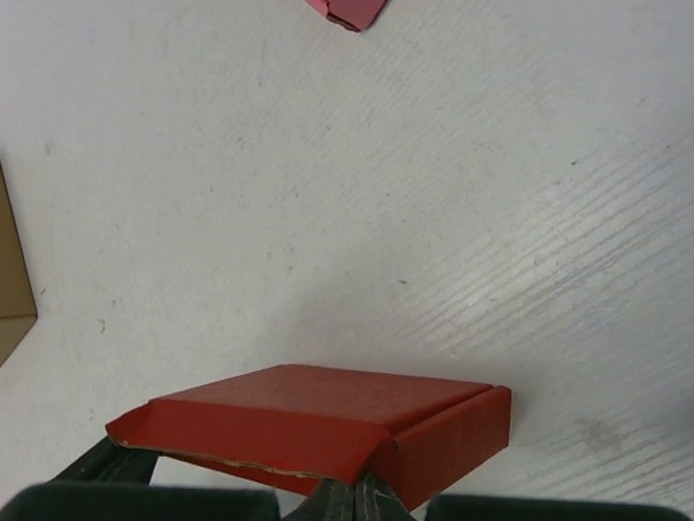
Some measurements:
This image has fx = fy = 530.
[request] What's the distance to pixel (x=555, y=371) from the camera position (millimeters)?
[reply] Around 189 millimeters.
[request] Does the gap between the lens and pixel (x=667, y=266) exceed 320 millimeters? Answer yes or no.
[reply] no
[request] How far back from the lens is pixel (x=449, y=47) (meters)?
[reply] Maybe 0.211 meters.
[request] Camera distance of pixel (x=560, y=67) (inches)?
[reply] 7.3 inches.
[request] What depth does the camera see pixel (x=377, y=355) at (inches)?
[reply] Close to 9.4 inches.
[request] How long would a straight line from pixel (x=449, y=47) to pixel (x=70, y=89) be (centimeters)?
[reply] They're about 32.9 centimeters apart.
